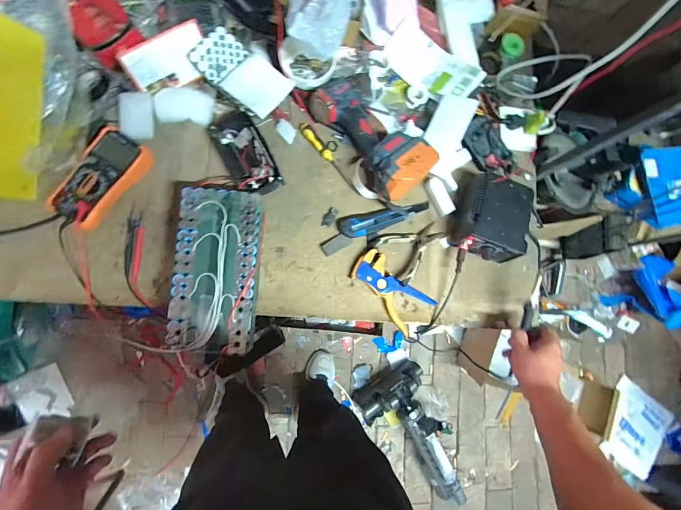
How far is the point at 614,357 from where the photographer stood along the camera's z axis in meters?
1.543

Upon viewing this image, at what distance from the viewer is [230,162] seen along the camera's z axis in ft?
2.157

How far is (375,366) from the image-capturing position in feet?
4.438

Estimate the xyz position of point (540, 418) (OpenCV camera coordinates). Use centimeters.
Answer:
(29.6, 24.2, 50.6)

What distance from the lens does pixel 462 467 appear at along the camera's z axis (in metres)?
1.343

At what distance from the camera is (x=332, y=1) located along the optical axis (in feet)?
1.892

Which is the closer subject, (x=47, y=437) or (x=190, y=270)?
(x=47, y=437)

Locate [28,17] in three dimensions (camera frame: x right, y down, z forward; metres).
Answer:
(-0.538, -0.410, 0.590)

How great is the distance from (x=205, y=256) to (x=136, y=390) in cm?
97.2

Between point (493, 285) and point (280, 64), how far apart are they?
600mm

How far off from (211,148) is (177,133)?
0.214 feet

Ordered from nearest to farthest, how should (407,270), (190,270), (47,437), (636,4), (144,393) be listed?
1. (47,437)
2. (190,270)
3. (407,270)
4. (636,4)
5. (144,393)

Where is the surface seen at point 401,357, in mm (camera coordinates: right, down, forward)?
(244, 405, 1357)

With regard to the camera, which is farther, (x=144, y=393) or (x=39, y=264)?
(x=144, y=393)

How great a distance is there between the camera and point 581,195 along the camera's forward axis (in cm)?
85.7

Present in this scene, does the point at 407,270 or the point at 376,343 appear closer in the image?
the point at 407,270

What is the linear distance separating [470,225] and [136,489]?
1430 millimetres

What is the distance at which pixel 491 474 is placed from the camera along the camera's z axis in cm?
136.4

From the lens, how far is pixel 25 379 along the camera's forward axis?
1.155 meters

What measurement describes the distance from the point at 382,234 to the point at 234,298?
0.993 ft

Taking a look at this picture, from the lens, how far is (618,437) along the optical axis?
1.514m

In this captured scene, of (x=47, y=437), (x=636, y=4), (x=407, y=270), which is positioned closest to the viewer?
(x=47, y=437)

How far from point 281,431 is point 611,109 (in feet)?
5.051
